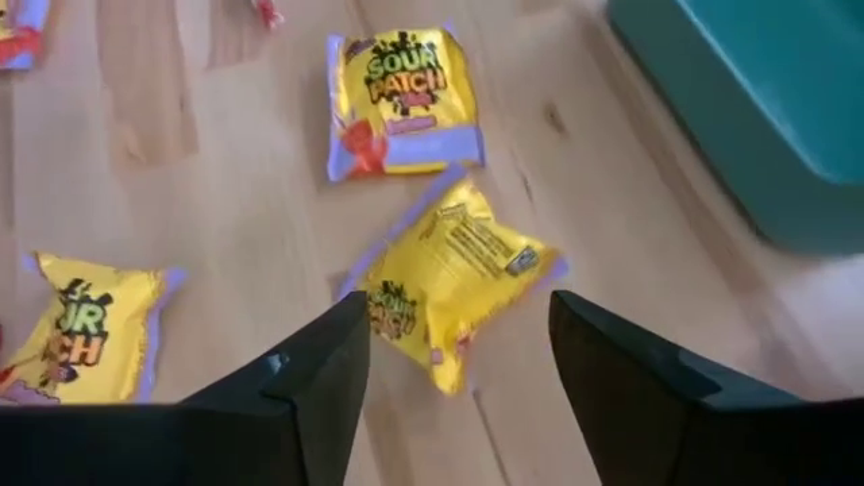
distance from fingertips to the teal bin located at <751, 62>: 225 millimeters
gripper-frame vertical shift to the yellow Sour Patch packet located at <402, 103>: 44 millimeters up
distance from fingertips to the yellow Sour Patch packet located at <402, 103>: 127 millimeters
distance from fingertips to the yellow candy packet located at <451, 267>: 52 millimeters
